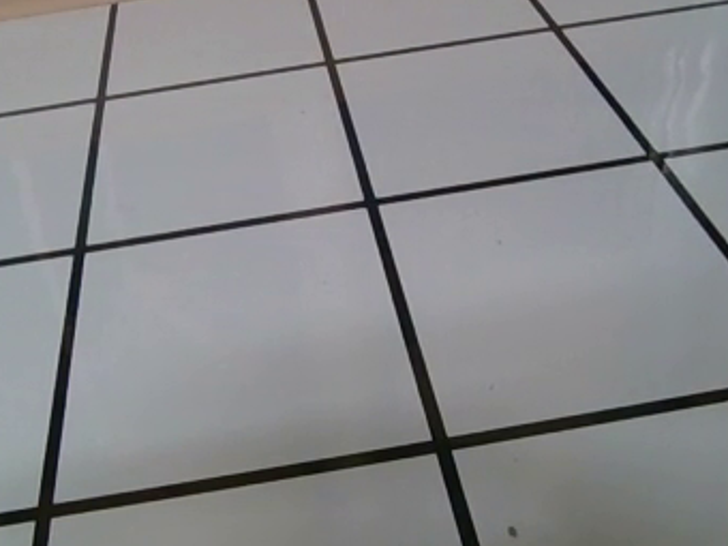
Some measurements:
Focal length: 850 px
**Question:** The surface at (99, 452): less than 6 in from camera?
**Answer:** No.

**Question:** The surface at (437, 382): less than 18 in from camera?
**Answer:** Yes.

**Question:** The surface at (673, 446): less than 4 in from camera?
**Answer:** No.

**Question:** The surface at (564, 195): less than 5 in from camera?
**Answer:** No.

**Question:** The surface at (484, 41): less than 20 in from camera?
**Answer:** Yes.

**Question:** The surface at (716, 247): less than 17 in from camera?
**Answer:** Yes.

